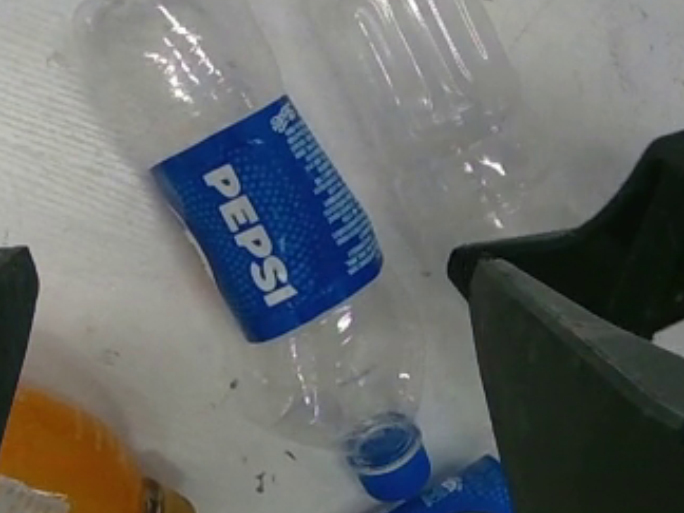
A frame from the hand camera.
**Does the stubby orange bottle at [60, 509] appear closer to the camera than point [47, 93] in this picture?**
Yes

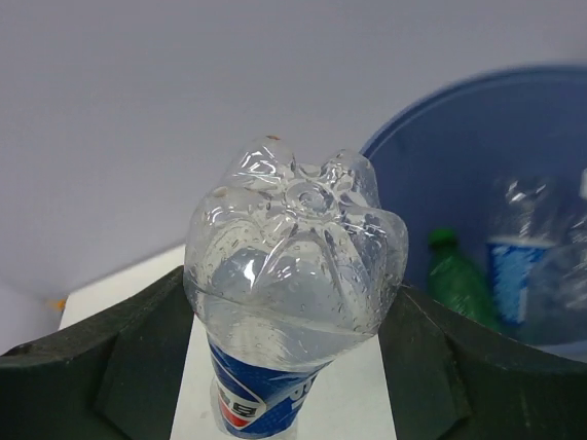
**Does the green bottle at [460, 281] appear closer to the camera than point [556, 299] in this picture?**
No

